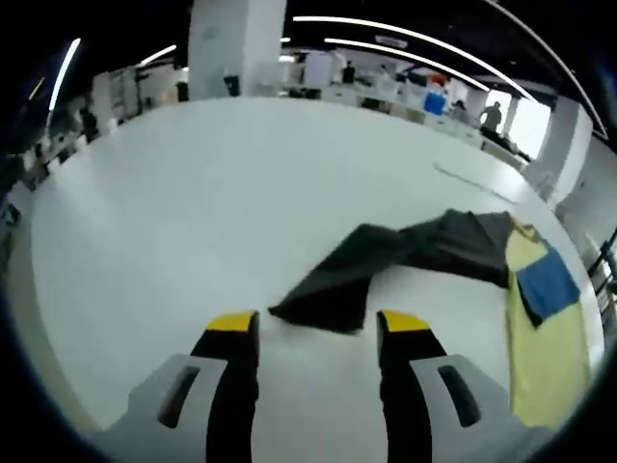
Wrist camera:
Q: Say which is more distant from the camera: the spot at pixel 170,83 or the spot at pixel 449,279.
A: When the spot at pixel 170,83 and the spot at pixel 449,279 are compared by camera distance, the farther is the spot at pixel 170,83.
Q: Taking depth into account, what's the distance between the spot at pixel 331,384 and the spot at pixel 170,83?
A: A string stretched from the spot at pixel 331,384 to the spot at pixel 170,83 would measure 399.6 cm.
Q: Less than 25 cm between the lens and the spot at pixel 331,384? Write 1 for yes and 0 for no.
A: 1
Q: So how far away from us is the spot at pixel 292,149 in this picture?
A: The camera depth at the spot at pixel 292,149 is 36.0 cm.
